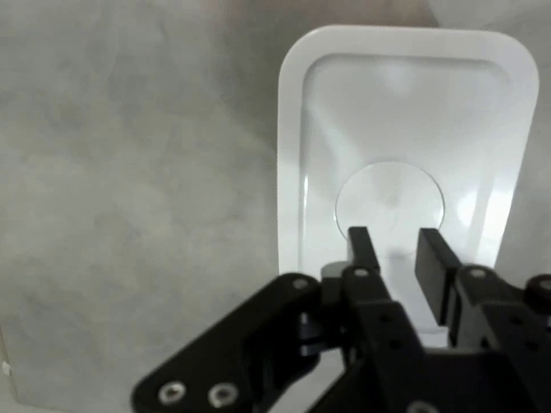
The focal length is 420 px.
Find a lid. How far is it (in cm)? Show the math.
Pixel: (400, 103)
Edge pixels: (277, 146), (511, 201)
Apparent size = √((511 - 277)² + (201 - 146)²) = 240 px
Actual size ≈ 10.5 cm
Distance from the camera = focal length × actual size / apparent size = 420 × 10.5 / 240 = 18.4 cm
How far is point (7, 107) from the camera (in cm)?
36.6
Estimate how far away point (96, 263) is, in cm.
43.7
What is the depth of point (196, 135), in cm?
36.1
